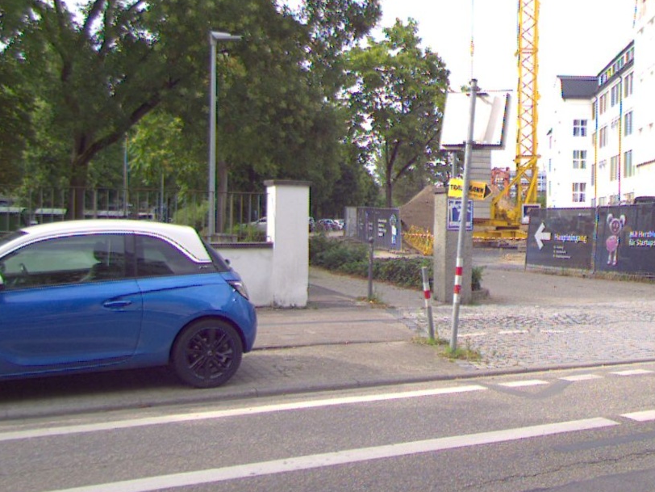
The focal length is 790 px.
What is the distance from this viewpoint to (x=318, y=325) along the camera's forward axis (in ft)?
35.3

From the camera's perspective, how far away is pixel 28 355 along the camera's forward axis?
7.13 meters

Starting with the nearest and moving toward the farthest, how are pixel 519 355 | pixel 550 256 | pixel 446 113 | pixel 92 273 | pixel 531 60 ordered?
pixel 92 273 < pixel 519 355 < pixel 446 113 < pixel 550 256 < pixel 531 60

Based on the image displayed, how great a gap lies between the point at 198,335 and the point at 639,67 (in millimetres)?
58788

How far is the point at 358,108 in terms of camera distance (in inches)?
1811

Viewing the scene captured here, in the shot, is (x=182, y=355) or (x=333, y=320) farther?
(x=333, y=320)

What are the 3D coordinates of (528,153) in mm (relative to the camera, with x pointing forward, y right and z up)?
(41051, 10701, 4730)

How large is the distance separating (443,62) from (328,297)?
32.8 meters

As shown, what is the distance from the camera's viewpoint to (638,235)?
19.7m

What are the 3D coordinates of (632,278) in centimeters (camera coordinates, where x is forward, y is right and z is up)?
(1853, 745, -78)

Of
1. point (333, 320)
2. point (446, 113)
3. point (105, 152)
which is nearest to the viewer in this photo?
point (446, 113)

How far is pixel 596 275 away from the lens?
1976 centimetres

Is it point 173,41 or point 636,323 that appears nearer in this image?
point 636,323

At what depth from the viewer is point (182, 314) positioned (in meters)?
7.56

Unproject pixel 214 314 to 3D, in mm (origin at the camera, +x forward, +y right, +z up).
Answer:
(7664, -1007, -609)

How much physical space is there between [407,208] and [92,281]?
4808 centimetres

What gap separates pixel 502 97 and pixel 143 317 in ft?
15.2

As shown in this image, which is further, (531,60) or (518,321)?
(531,60)

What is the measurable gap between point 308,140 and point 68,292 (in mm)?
16311

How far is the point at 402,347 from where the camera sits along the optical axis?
9.18 metres

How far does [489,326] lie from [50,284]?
5.89m

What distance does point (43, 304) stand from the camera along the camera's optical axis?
7.06 meters

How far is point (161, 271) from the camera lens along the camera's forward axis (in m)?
7.54
